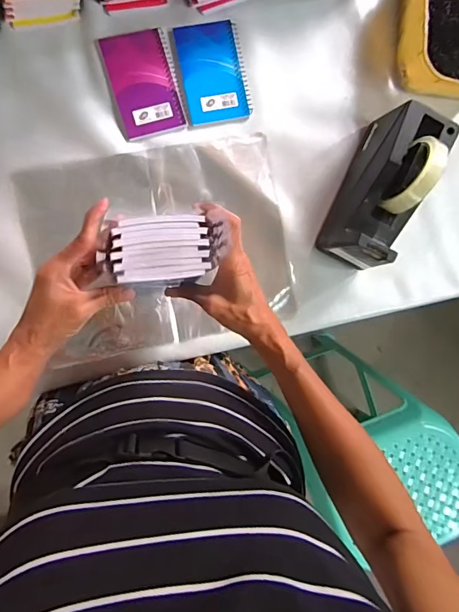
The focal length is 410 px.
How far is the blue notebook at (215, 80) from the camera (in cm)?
54.6
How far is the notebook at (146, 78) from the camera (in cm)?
53.5
